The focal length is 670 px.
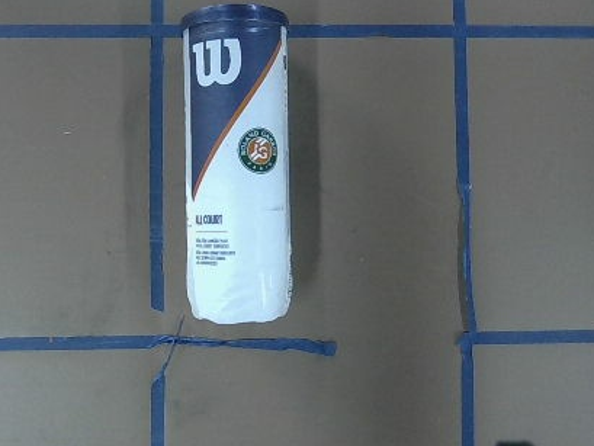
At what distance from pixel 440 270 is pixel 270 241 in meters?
0.155

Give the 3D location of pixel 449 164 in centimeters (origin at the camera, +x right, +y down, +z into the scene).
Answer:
(11.7, -4.5, 53.6)

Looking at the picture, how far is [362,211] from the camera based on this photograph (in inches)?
20.74

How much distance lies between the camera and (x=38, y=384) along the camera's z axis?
492 millimetres

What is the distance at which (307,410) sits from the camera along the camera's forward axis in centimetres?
51.7

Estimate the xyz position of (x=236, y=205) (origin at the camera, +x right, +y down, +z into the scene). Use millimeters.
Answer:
(-40, -11, 442)

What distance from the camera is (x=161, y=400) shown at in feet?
1.652

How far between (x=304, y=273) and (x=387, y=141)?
121 millimetres

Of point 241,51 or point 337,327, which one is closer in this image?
point 241,51

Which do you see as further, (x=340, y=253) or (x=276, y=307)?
(x=340, y=253)

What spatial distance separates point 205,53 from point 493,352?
12.32 inches

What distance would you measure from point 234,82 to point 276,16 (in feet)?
0.182

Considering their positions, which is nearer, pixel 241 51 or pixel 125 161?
pixel 241 51

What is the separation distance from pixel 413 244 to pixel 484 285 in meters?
0.063

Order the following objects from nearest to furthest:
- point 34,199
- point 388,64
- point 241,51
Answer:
1. point 241,51
2. point 34,199
3. point 388,64

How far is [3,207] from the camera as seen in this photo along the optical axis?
49.1cm

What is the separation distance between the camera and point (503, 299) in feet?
1.766

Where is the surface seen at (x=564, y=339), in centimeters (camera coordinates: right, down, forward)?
(20.5, 9.0, 54.3)

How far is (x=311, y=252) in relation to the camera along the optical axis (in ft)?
1.710

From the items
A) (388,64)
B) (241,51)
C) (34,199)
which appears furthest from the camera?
(388,64)

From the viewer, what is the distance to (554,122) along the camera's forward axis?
0.547 m

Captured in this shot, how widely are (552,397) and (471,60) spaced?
26.8cm

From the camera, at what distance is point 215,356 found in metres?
0.510
